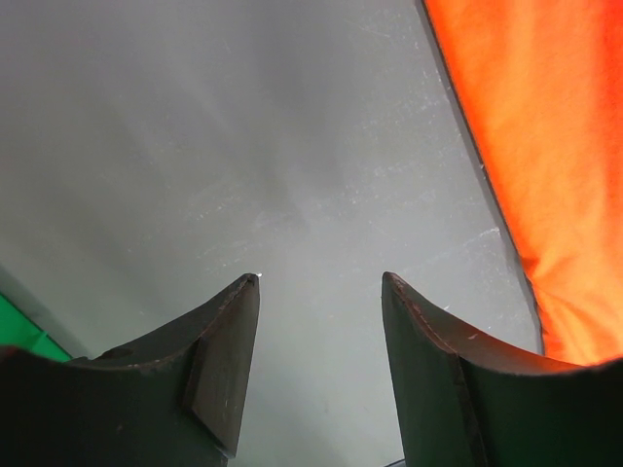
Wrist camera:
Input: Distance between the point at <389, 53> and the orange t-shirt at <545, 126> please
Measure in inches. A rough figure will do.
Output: about 3 inches
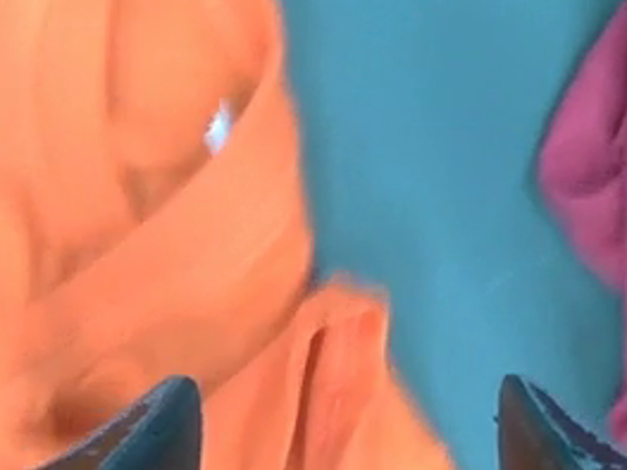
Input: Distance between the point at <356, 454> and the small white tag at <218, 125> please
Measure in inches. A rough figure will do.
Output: about 4 inches
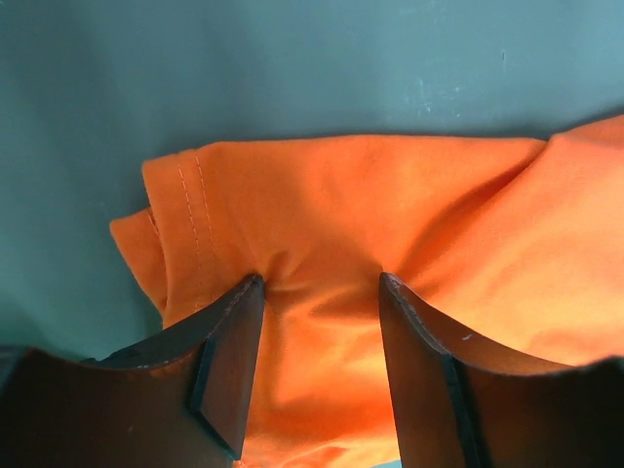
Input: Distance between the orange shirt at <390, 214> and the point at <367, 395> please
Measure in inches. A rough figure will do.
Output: about 4 inches
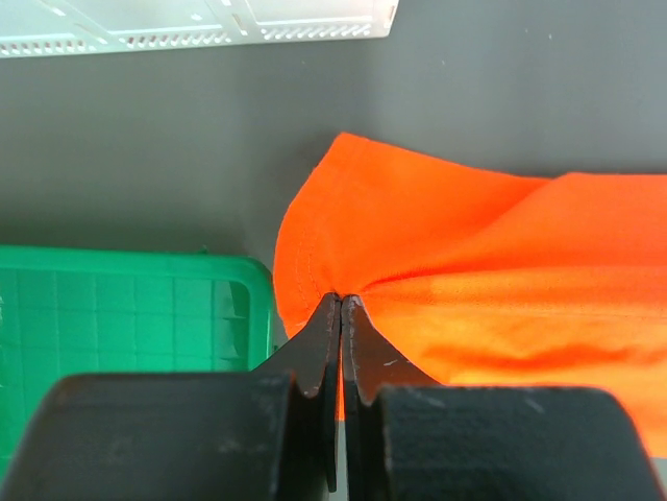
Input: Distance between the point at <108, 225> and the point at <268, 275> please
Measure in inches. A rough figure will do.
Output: about 5 inches
